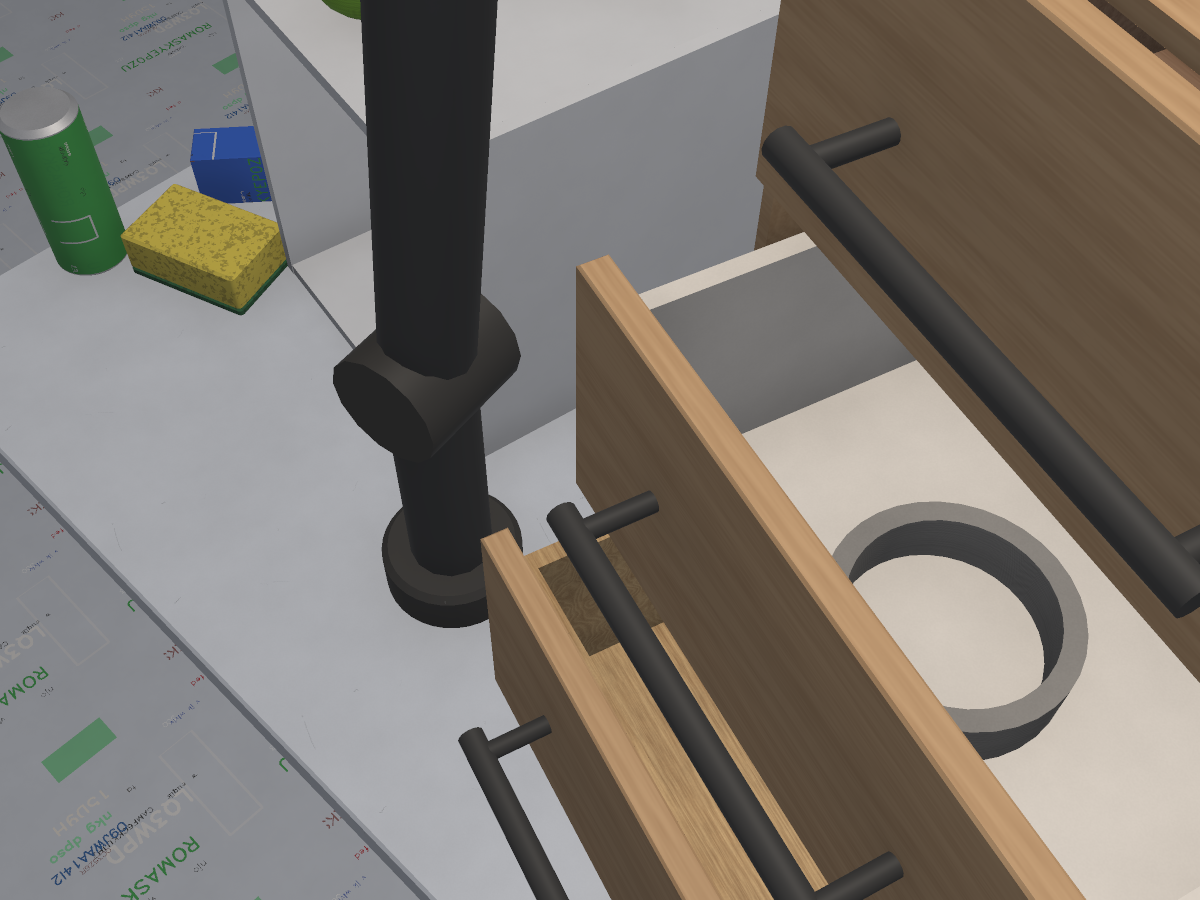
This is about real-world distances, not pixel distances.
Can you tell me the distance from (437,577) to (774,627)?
16.28 inches

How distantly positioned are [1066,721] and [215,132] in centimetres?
77.4

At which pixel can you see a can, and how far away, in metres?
(63, 179), 0.886 metres

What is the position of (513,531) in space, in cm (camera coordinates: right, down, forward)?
(-5.2, 4.9, 79.1)

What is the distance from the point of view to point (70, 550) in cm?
159.9

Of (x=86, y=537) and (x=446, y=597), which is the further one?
(x=86, y=537)

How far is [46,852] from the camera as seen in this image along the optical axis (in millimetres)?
1376

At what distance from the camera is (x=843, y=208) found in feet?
1.08

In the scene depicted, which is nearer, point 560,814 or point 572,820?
point 572,820

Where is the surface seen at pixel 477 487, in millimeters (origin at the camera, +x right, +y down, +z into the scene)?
(-67, 21, 718)

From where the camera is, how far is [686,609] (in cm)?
45.4

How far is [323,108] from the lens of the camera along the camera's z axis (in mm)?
878

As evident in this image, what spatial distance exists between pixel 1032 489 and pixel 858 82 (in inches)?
4.79

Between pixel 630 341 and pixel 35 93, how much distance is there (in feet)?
2.11

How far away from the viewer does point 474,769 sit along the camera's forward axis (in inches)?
20.52

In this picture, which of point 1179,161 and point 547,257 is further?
point 547,257

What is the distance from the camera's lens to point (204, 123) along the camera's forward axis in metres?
2.08

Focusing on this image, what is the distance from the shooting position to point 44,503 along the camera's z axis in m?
0.86
